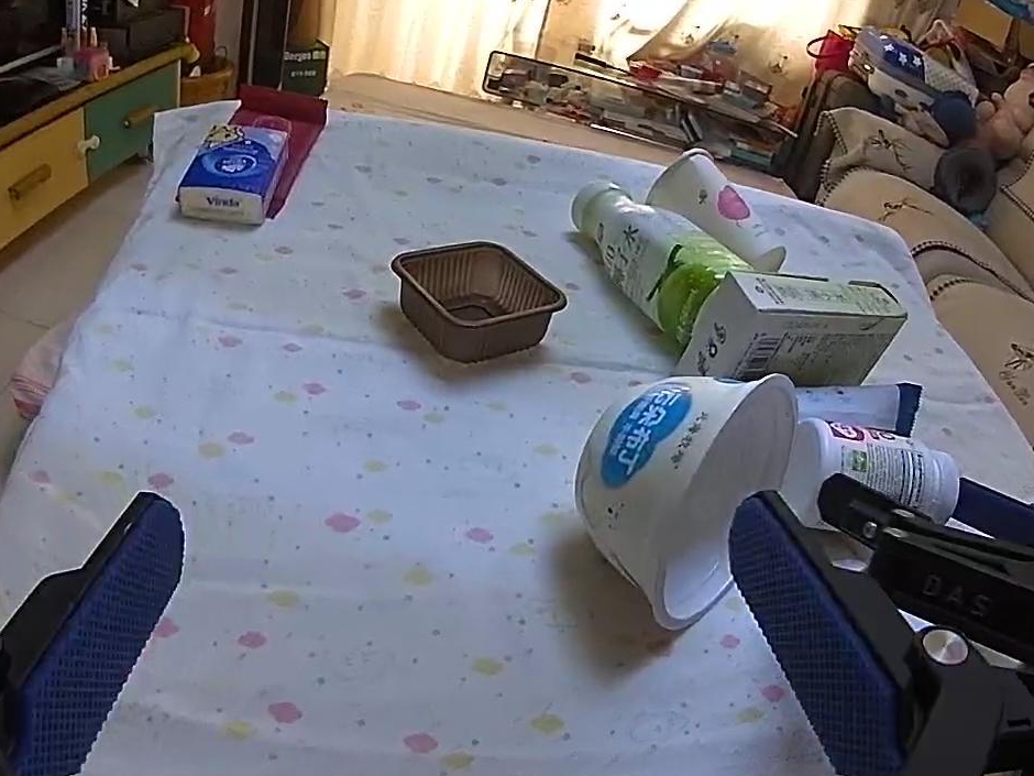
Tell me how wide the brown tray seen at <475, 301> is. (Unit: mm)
Just about 78 millimeters.
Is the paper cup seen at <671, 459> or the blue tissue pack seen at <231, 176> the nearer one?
I'd say the paper cup.
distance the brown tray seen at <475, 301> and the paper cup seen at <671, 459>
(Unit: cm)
roughly 18.3 centimeters
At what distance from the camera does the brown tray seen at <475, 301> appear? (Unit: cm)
About 36.2 centimeters.
